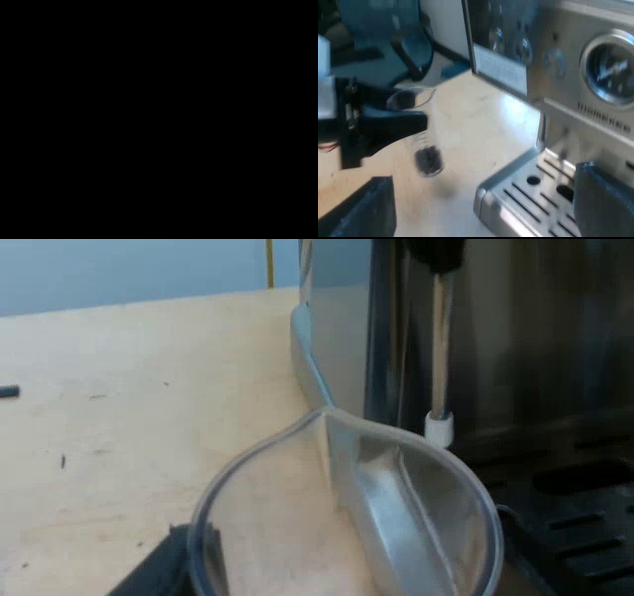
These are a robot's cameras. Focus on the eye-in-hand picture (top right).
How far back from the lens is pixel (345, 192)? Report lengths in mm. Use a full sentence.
From the viewpoint of this photo, pixel (345, 192) is 512 mm away.
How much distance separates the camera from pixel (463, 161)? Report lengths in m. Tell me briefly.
The distance from the camera to pixel (463, 161) is 0.537 m.
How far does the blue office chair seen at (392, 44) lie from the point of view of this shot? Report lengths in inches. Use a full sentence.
From where the picture was taken, the blue office chair seen at (392, 44) is about 48.4 in away.
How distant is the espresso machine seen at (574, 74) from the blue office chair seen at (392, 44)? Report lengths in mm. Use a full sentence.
distance from the blue office chair seen at (392, 44) to the espresso machine seen at (574, 74) is roughly 1145 mm
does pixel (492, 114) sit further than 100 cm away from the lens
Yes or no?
no
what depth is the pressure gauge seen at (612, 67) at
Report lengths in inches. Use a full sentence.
The estimated depth of the pressure gauge seen at (612, 67) from the camera is 7.1 in.
